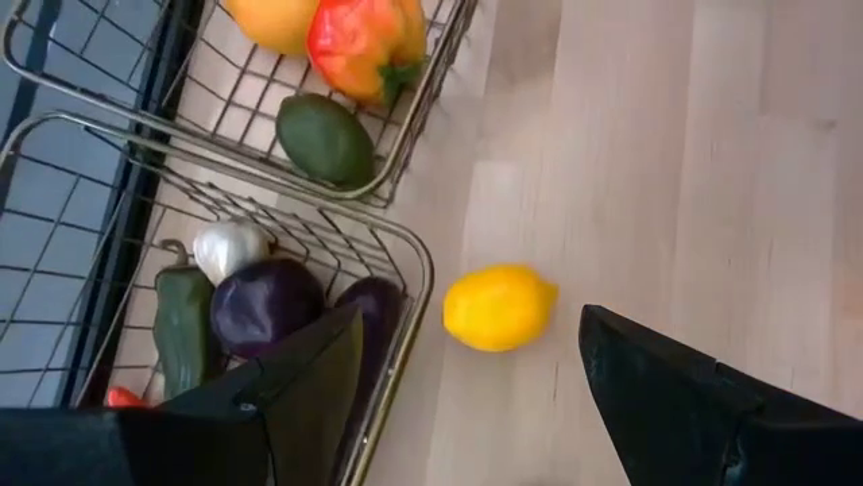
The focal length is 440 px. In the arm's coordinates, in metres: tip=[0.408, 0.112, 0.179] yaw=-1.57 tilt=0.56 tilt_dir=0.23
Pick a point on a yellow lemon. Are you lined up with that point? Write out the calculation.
Yellow lemon: pixel (499, 301)
Where the gripper would land: (489, 329)
Gap right in the image ~ 0.006 m
Gap up in the image ~ 0.016 m
Image right, in the arm's axes = (cos(yaw), sin(yaw)) = (cos(-1.57), sin(-1.57)) = (0.001, -1.000)
Image up, in the arm's axes = (-sin(yaw), cos(yaw)) = (1.000, 0.001)
Move = gap right * image right + gap up * image up = 0.006 * (0.001, -1.000) + 0.016 * (1.000, 0.001) = (0.016, -0.006) m
New position = tip + move = (0.408, 0.112) + (0.016, -0.006) = (0.424, 0.106) m
Distance to move = sqrt(0.016**2 + (-0.006)**2) = 0.017 m
Lined up (within 0.02 m)? 0.017 < 0.02, so yes
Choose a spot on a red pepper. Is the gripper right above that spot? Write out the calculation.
Red pepper: pixel (367, 33)
Where the gripper would land: (489, 329)
Gap right in the image ~ -0.067 m
Gap up in the image ~ 0.173 m
Image right, in the arm's axes = (cos(yaw), sin(yaw)) = (cos(-1.57), sin(-1.57)) = (0.001, -1.000)
Image up, in the arm's axes = (-sin(yaw), cos(yaw)) = (1.000, 0.001)
Move = gap right * image right + gap up * image up = -0.067 * (0.001, -1.000) + 0.173 * (1.000, 0.001) = (0.173, 0.067) m
New position = tip + move = (0.408, 0.112) + (0.173, 0.067) = (0.581, 0.179) m
Distance to move = sqrt(0.173**2 + 0.067**2) = 0.186 m
Lined up (within 0.02 m)? 0.186 >= 0.02, so no
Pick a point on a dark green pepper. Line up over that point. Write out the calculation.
Dark green pepper: pixel (186, 344)
Where the gripper would land: (489, 329)
Gap right in the image ~ -0.192 m
Gap up in the image ~ -0.010 m
Image right, in the arm's axes = (cos(yaw), sin(yaw)) = (cos(-1.57), sin(-1.57)) = (0.001, -1.000)
Image up, in the arm's axes = (-sin(yaw), cos(yaw)) = (1.000, 0.001)
Move = gap right * image right + gap up * image up = -0.192 * (0.001, -1.000) + (-0.010) * (1.000, 0.001) = (-0.010, 0.192) m
New position = tip + move = (0.408, 0.112) + (-0.010, 0.192) = (0.398, 0.304) m
Distance to move = sqrt((-0.010)**2 + 0.192**2) = 0.192 m
Lined up before moving (within 0.02 m)? 0.192 >= 0.02, so no
